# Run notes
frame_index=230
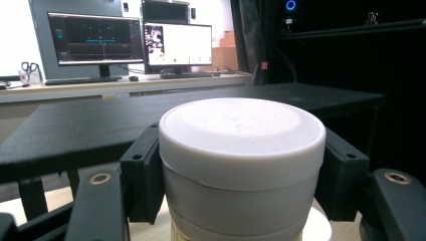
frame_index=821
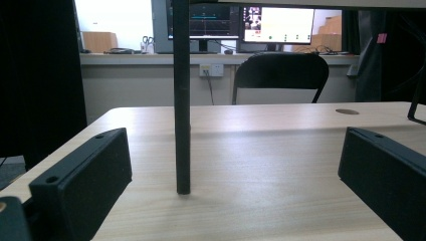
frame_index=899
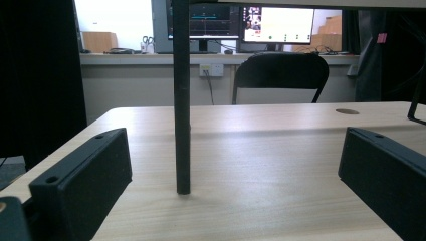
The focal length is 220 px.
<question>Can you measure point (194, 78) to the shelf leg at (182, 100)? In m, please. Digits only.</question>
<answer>1.36</answer>
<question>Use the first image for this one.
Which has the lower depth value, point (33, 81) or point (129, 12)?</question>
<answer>point (33, 81)</answer>
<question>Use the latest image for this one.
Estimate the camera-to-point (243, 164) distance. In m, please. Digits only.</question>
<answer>0.28</answer>
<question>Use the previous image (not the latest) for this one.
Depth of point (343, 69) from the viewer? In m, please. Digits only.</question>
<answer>1.67</answer>
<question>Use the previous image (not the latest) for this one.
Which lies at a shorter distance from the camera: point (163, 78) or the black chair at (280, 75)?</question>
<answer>black chair at (280, 75)</answer>
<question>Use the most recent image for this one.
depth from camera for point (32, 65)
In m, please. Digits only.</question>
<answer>1.12</answer>
